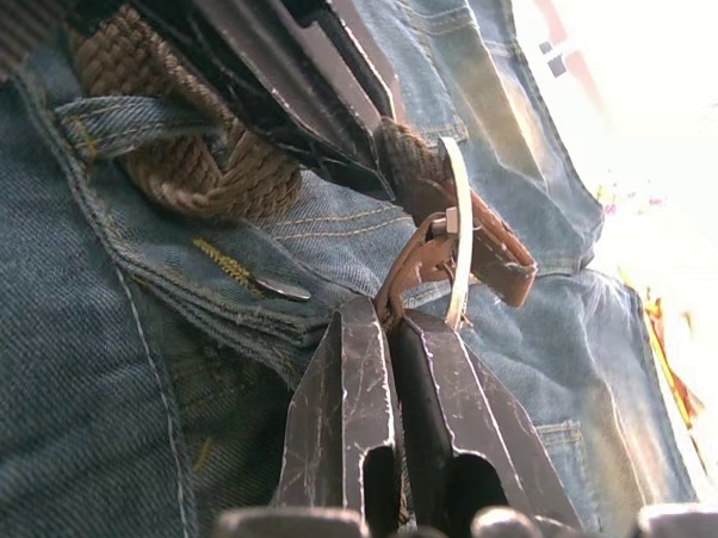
> What is the distance between the camera and the spot at pixel (445, 453) in centimetres? Return JSON.
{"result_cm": 6.1}
> What is the distance between the camera and the spot at pixel (489, 258) in centimetres? Return JSON.
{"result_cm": 10.3}
> What is the distance between the camera and the spot at pixel (699, 134) in centimetres? Return JSON.
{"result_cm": 40.3}
> What is the distance between the camera and the spot at pixel (172, 334) in centimetres? Return JSON.
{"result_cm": 10.7}
